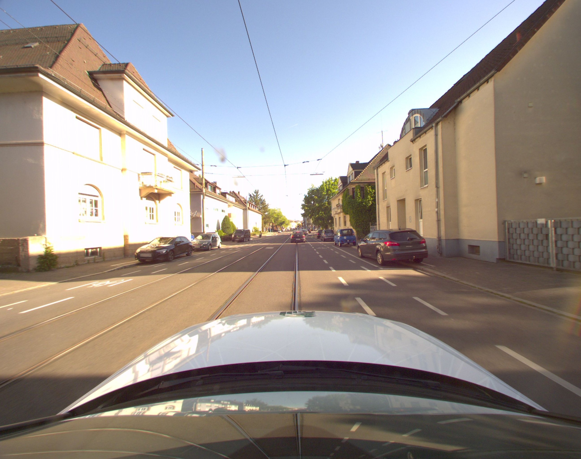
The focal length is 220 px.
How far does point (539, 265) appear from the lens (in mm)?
7273

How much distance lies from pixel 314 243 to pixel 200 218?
56.3 feet

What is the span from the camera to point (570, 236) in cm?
621

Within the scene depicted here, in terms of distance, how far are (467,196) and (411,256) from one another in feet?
14.1

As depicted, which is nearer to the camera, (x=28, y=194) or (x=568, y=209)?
(x=568, y=209)

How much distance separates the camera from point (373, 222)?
26.4 m

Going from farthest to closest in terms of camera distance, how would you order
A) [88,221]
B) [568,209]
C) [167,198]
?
[167,198] → [88,221] → [568,209]

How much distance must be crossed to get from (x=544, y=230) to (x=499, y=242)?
1.49 meters

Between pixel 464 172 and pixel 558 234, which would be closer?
pixel 558 234

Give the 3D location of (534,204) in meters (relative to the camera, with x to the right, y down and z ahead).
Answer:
(9.09, -0.89, 8.23)

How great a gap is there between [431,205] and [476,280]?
235 inches

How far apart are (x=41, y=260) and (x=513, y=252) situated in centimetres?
1912

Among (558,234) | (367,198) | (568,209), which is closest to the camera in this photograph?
(558,234)

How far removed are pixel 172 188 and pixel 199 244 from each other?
495 cm

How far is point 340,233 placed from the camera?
738 inches

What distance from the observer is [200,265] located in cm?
1017

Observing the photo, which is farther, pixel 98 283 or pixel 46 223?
pixel 46 223

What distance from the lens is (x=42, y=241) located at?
9.61m

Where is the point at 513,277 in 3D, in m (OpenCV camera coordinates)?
(6.11, 1.36, 6.07)

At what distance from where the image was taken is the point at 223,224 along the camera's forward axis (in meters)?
36.1

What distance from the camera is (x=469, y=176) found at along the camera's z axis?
9.46 metres

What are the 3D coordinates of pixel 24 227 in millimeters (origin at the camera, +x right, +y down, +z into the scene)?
(-12278, -17, 9904)

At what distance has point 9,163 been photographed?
32.6 ft
